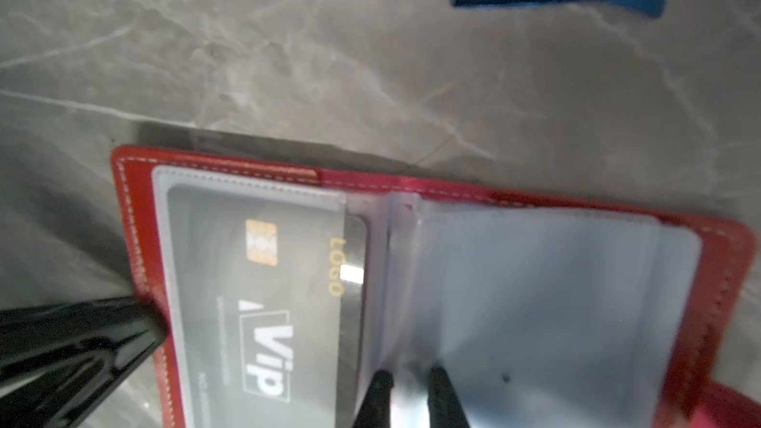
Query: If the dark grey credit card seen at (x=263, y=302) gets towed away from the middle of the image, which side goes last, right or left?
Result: Right
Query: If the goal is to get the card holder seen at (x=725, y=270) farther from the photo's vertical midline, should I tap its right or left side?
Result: Left
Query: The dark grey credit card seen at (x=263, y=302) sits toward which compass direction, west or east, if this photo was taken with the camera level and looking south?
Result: East
